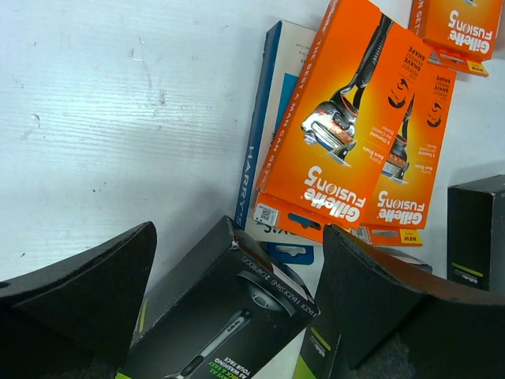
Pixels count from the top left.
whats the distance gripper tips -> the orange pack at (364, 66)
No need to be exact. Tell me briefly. Around 187 millimetres, I'd say.
